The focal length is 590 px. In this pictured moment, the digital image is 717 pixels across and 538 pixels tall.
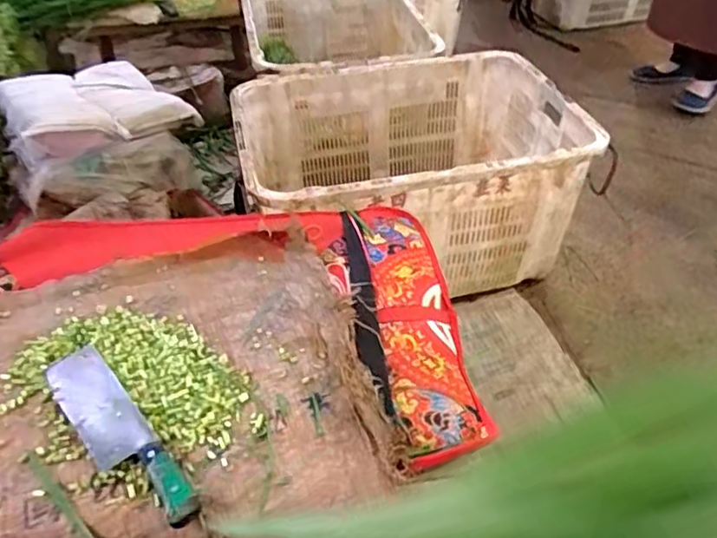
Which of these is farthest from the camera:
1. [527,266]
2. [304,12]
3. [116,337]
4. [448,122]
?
[304,12]

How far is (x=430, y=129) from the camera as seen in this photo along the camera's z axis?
152.0cm

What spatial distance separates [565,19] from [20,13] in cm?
214.3

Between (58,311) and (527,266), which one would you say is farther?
(527,266)

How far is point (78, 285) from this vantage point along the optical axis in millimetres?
822

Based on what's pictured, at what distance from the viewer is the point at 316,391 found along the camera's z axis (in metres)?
0.694

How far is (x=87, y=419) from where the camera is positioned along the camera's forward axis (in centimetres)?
66.1

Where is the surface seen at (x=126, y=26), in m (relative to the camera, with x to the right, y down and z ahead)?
(-0.819, -0.855, 2.081)

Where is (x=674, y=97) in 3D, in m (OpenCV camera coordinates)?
(1.109, -0.600, 2.065)

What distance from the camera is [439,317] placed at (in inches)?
31.85

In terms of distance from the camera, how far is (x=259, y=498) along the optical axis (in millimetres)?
598

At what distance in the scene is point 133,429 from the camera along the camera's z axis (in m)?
0.650

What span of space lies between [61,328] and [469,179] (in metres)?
0.698

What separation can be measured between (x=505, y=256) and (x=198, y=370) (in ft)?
2.466

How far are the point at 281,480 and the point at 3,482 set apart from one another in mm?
287

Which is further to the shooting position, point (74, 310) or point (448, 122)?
point (448, 122)

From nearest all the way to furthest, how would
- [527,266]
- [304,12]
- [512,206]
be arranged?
[512,206] → [527,266] → [304,12]

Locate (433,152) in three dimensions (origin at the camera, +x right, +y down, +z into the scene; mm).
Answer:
(199, -307, 1553)

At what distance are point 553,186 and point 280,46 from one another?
1188 millimetres

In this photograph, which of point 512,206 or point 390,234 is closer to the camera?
point 390,234

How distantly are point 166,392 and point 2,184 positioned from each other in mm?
1217

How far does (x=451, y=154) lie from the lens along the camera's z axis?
154.5 cm

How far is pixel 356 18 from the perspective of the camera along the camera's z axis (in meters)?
1.998
